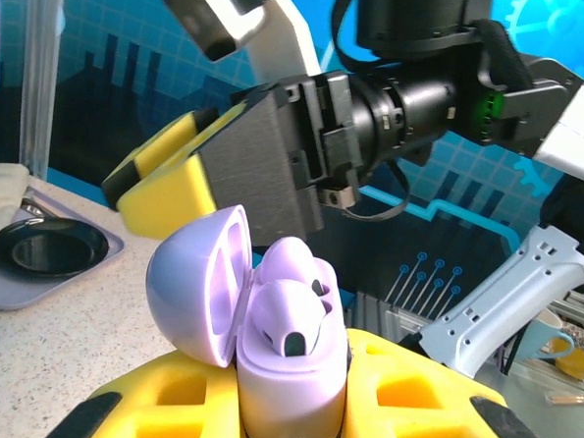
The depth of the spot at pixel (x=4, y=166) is 64.9 centimeters.
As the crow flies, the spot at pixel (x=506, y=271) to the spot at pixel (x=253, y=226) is 37.0 centimeters.
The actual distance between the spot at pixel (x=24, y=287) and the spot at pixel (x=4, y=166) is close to 27.3 centimeters.
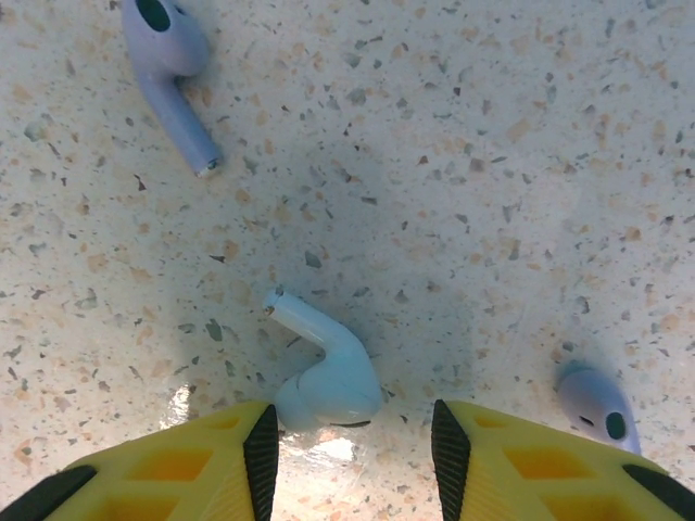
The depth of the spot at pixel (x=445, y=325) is 9.7 centimeters.
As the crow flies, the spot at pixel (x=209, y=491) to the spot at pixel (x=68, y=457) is 6.1 centimeters.
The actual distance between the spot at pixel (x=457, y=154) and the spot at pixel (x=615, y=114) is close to 3.6 centimeters.
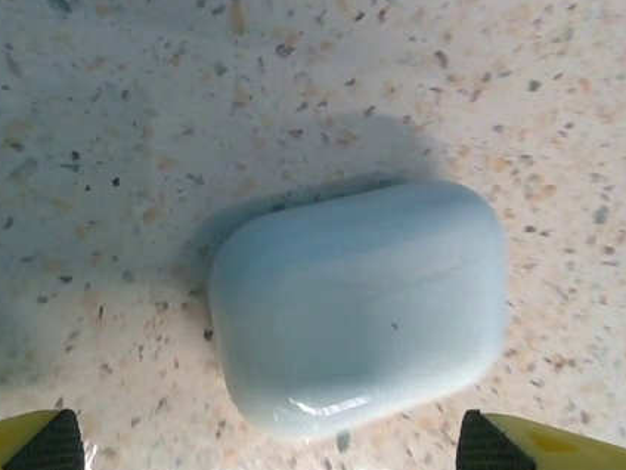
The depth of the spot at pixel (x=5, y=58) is 9.3 centimeters.
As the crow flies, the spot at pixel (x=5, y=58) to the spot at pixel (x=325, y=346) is 7.4 centimeters.
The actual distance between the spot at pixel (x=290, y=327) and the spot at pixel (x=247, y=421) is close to 2.3 centimeters.
